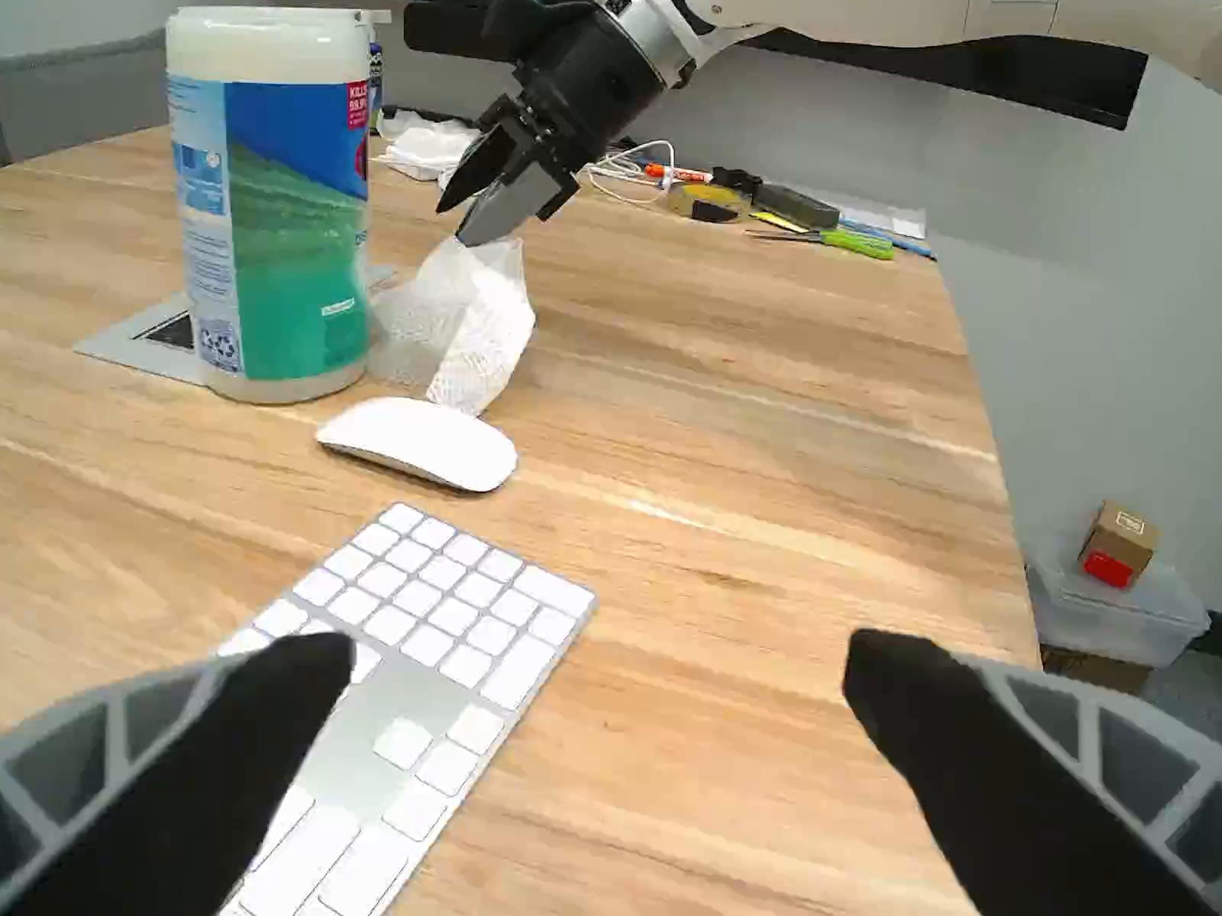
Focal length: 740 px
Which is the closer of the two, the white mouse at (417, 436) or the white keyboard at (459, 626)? The white keyboard.
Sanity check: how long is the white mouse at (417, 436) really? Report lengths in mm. 106mm.
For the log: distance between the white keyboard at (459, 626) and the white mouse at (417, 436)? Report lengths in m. 0.133m.
